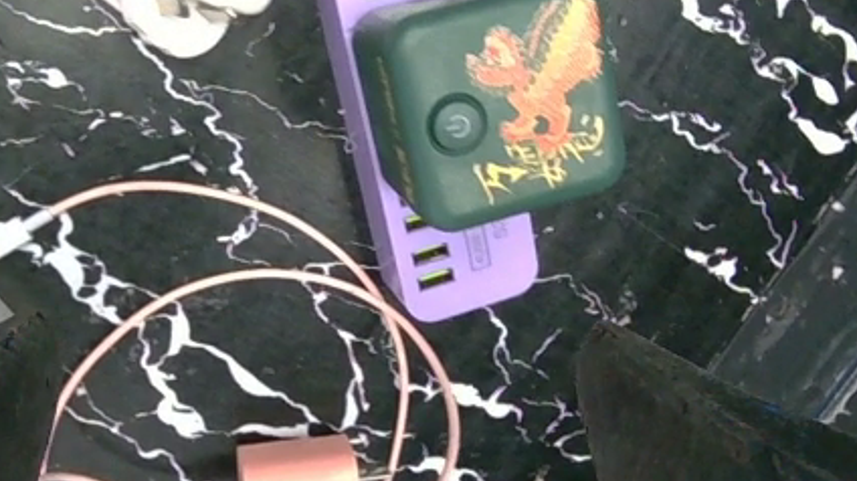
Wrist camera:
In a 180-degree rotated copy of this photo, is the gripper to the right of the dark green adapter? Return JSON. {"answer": "yes"}
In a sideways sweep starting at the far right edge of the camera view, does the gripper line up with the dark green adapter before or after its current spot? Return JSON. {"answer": "before"}
